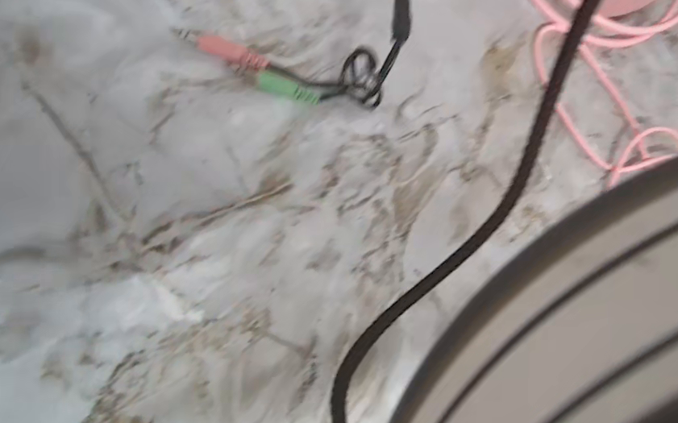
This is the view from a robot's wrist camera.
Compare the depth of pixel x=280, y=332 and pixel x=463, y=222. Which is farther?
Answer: pixel x=463, y=222
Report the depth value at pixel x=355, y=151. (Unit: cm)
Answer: 31.0 cm
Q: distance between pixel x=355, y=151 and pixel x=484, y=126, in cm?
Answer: 9.6 cm
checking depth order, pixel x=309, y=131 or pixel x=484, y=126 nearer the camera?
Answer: pixel x=309, y=131
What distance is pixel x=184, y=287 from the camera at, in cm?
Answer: 26.0 cm
